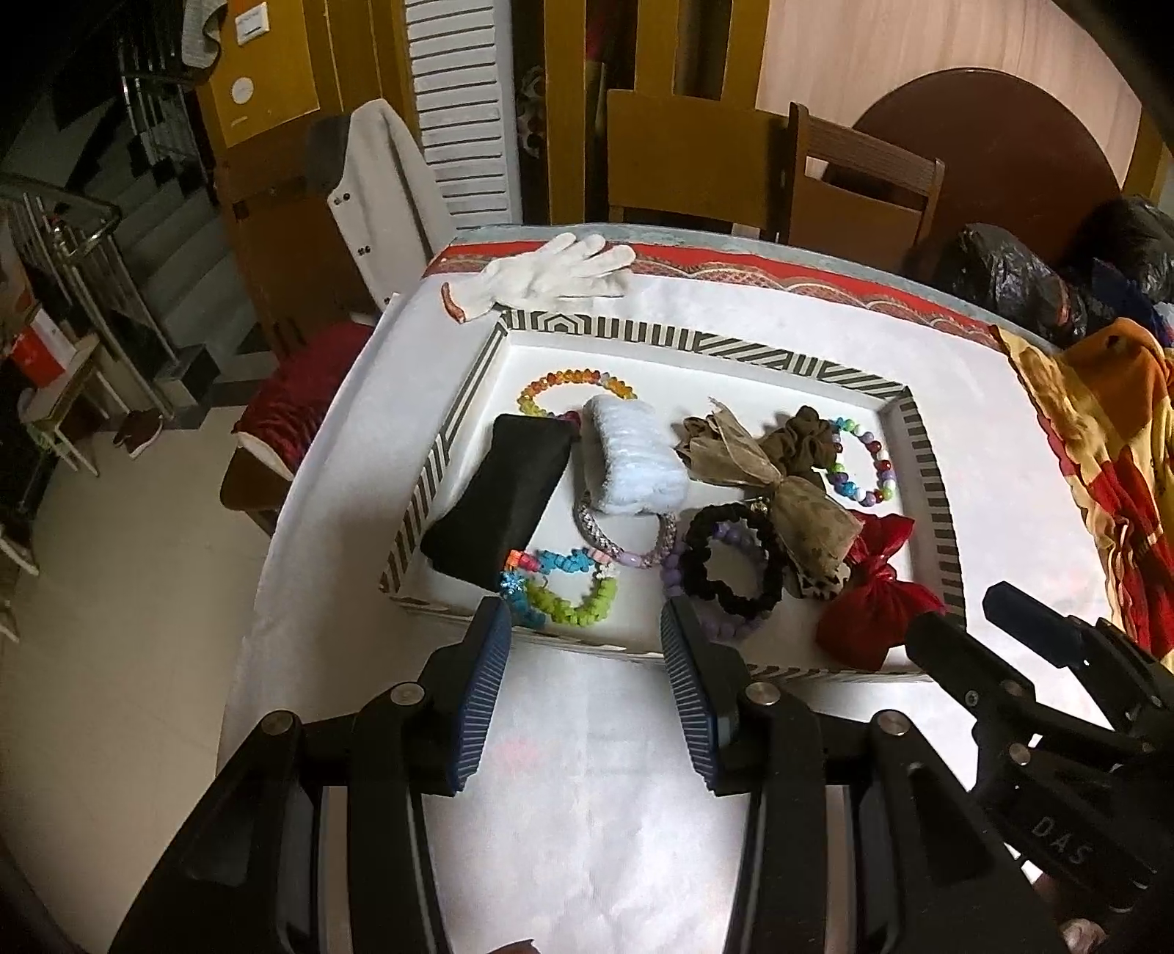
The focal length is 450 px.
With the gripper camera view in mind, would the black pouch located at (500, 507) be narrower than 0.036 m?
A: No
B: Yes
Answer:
A: No
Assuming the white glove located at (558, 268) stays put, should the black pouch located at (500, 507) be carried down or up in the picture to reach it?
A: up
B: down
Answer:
A: up
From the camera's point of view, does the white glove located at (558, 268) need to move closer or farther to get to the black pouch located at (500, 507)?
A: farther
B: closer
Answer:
B: closer
